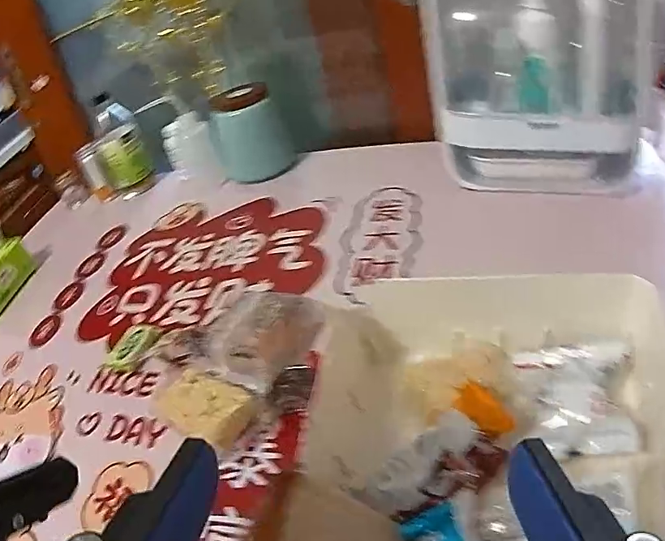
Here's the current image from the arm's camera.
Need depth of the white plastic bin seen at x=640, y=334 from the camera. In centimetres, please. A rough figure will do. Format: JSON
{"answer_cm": 33}
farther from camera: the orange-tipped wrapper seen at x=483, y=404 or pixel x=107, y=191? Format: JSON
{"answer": "pixel x=107, y=191"}
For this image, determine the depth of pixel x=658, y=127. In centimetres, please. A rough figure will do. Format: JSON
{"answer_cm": 55}
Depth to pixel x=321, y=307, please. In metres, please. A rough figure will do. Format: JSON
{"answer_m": 0.50}
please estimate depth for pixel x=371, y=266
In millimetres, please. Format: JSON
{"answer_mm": 536}
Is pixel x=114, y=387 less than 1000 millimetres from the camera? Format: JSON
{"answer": true}
